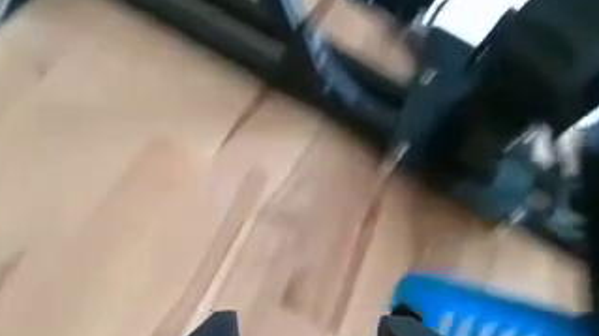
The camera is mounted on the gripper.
Of the spot at (323, 158) and the spot at (267, 299), nearest the camera position is the spot at (267, 299).
Of the spot at (55, 160) and the spot at (530, 250), nearest the camera position is the spot at (55, 160).
Of the spot at (404, 106) and the spot at (230, 213), nearest the camera position is the spot at (230, 213).
